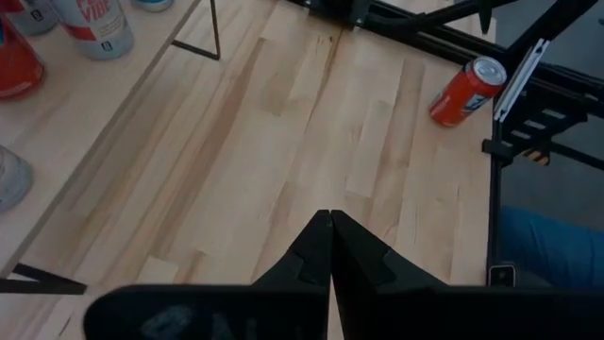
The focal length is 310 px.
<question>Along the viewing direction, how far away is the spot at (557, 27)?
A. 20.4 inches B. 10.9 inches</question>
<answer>A.</answer>
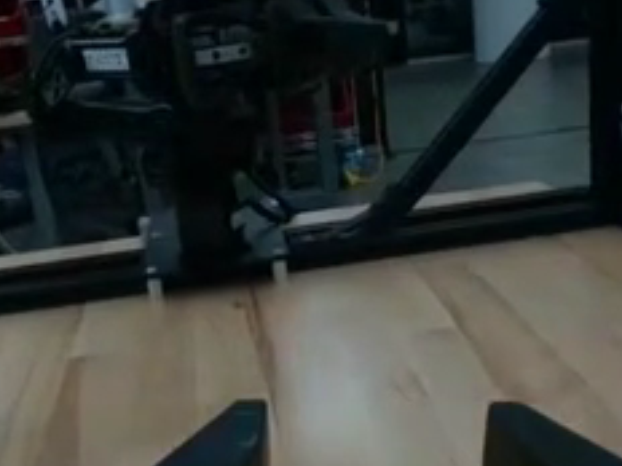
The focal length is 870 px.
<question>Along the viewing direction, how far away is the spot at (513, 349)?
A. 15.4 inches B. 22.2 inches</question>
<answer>B.</answer>
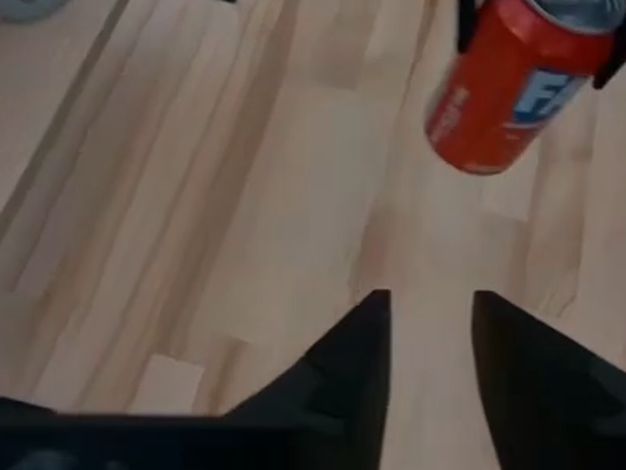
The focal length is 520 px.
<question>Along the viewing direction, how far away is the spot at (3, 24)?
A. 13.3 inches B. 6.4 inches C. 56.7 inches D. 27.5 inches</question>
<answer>A.</answer>
